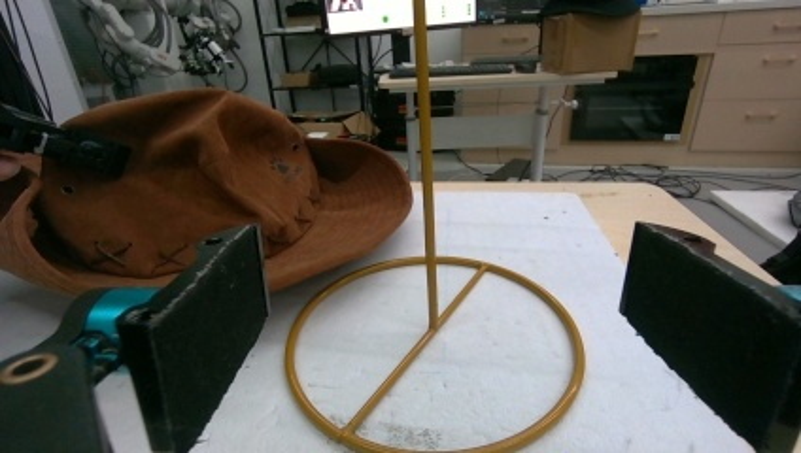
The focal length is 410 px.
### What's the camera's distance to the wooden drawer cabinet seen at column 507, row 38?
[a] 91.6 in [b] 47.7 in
a

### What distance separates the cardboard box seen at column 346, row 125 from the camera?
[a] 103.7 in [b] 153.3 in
a

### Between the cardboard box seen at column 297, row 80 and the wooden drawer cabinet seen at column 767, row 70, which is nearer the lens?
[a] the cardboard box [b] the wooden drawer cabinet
b

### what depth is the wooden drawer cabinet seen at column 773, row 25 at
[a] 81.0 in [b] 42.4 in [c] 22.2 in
a

